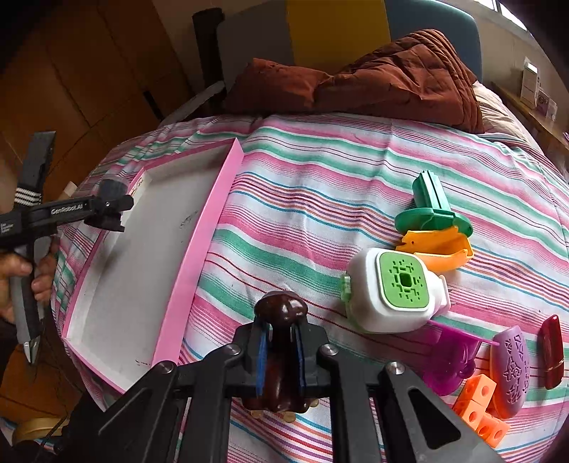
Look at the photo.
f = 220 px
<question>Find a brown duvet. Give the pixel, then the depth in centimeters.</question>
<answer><391, 78>, 23.1 centimetres</answer>
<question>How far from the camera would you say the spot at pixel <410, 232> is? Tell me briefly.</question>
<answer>The spot at pixel <410, 232> sits about 14.2 centimetres away.</answer>
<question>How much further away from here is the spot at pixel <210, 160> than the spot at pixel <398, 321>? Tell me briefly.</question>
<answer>Depth difference is 17.9 centimetres.</answer>
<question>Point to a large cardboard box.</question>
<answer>I'd need a view that shows the large cardboard box, and this one doesn't.</answer>
